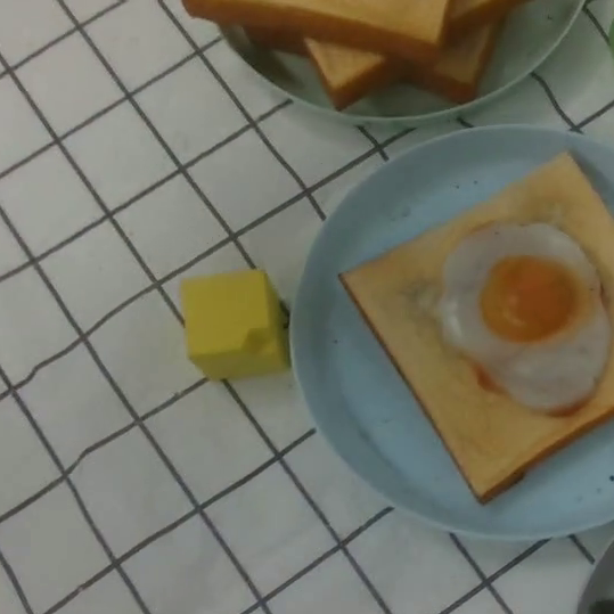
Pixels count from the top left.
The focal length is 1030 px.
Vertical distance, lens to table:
0.423 m
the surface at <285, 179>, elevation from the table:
0.000 m
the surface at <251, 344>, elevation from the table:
0.026 m
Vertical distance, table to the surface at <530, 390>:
0.021 m
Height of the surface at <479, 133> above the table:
0.018 m
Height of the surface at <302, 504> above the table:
0.000 m
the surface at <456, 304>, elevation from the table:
0.021 m
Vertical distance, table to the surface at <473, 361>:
0.019 m
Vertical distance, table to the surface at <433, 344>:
0.016 m
